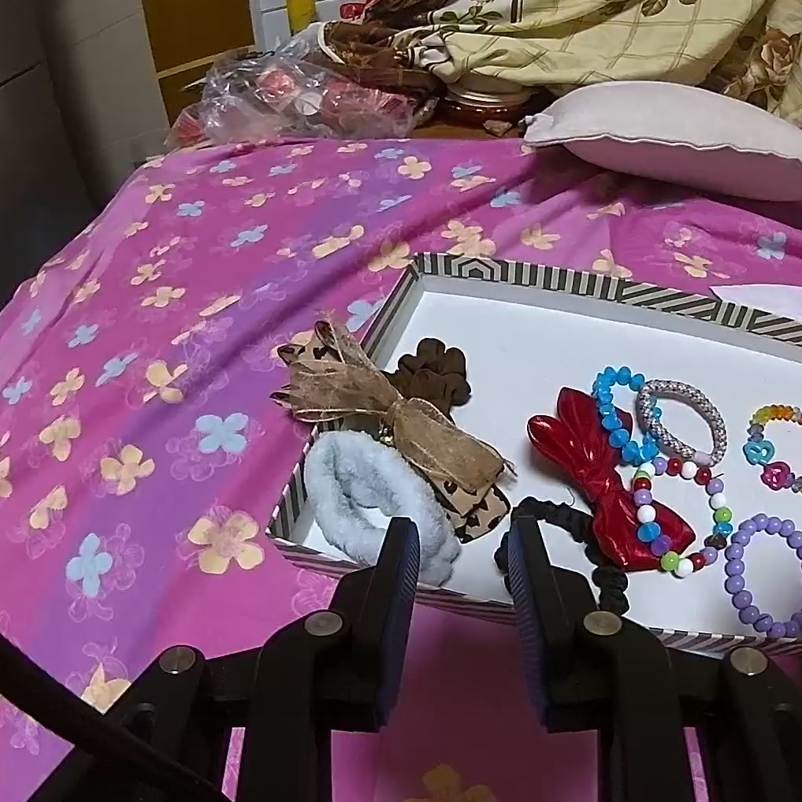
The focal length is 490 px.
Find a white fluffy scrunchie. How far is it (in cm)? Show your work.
Pixel: (349, 470)
Edges: (340, 550), (417, 473)
Size in pixels = √((417 - 340)² + (550 - 473)²) = 109 px
Actual size ≈ 4.7 cm
Depth = focal length × actual size / size in pixels = 490 × 4.7 / 109 = 21.1 cm
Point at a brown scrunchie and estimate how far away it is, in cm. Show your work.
Pixel: (432, 374)
Edges: (413, 355), (462, 404)
Size in pixels = √((462 - 413)² + (404 - 355)²) = 69 px
Actual size ≈ 4.1 cm
Depth = focal length × actual size / size in pixels = 490 × 4.1 / 69 = 29.1 cm
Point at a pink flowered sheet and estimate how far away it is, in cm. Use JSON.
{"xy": [121, 449], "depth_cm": 26.8}
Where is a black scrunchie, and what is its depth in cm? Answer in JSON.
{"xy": [612, 581], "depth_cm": 21.4}
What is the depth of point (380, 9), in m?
0.689
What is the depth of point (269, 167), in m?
0.568
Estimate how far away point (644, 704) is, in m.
0.056
